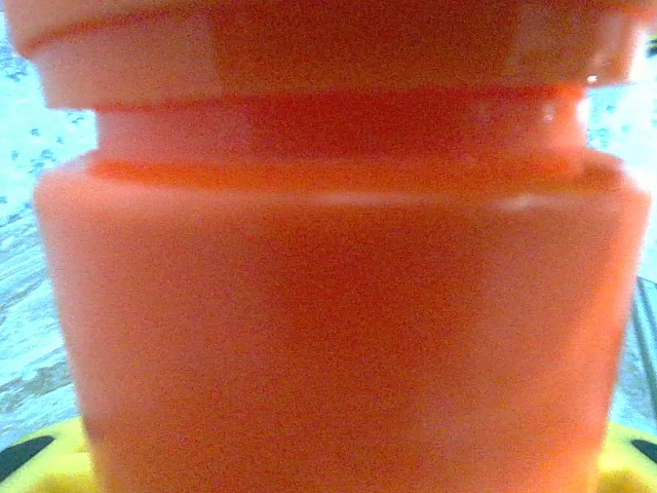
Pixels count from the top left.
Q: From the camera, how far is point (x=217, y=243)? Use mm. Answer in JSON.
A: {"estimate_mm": 43}
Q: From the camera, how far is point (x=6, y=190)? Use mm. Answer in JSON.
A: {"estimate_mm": 463}
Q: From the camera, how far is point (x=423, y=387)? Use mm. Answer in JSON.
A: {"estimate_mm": 47}
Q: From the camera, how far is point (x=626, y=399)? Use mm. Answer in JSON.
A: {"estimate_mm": 406}
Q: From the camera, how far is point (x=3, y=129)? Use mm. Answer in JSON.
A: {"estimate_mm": 437}
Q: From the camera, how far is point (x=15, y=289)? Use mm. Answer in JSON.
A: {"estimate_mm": 384}
